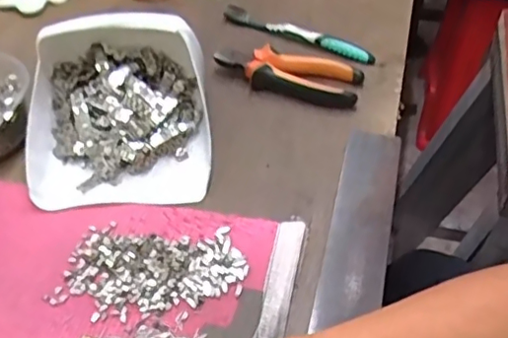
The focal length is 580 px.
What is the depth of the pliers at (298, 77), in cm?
59.2
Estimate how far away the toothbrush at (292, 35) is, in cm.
64.7
